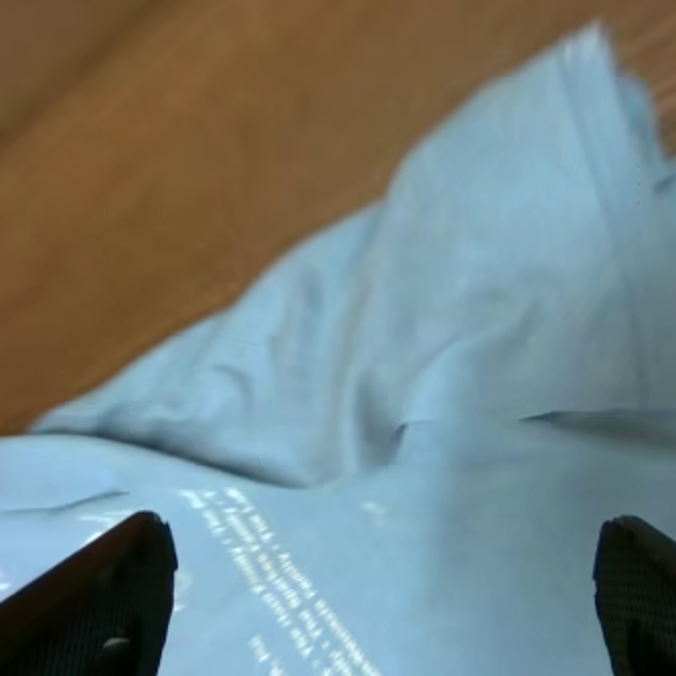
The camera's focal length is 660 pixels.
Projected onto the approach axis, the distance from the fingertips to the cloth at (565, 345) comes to 0.144 m.
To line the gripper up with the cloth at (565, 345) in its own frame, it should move 0.067 m to the right and 0.042 m down.
